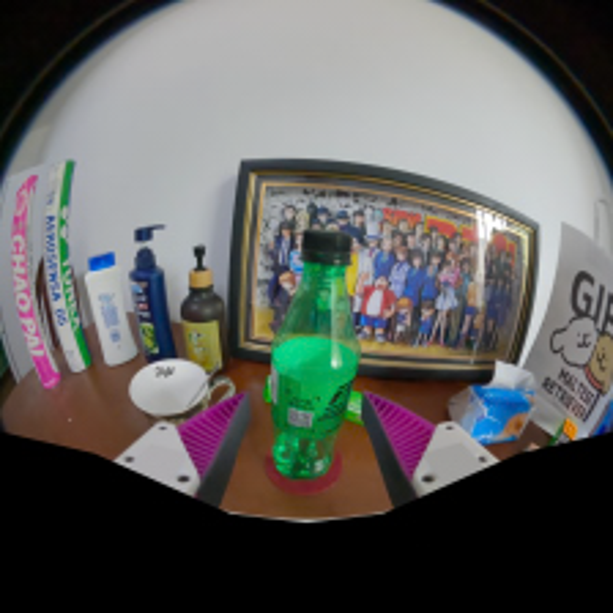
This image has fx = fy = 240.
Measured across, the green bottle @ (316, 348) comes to 59 mm.
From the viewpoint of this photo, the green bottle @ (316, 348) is 147 mm away.
